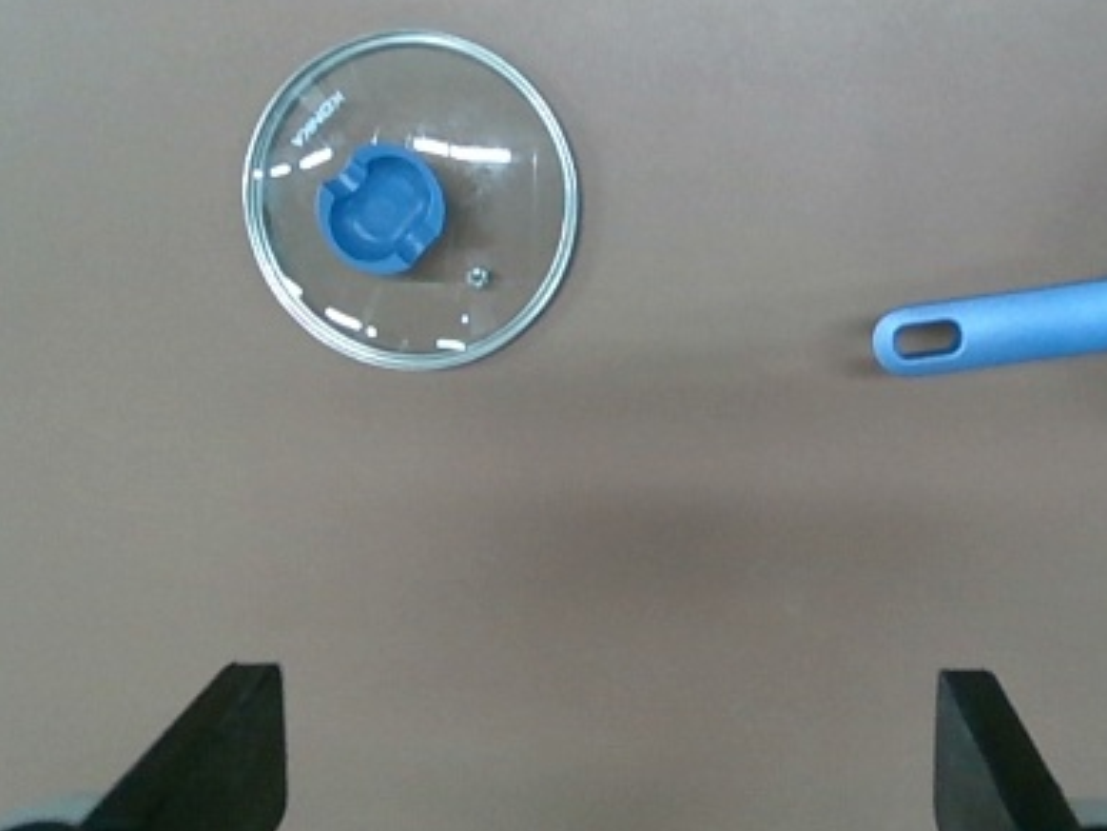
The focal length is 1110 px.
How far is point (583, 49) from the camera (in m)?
0.546
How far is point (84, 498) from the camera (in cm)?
58.7
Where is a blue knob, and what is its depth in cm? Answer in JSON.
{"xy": [380, 209], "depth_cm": 50.9}
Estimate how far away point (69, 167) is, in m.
0.568
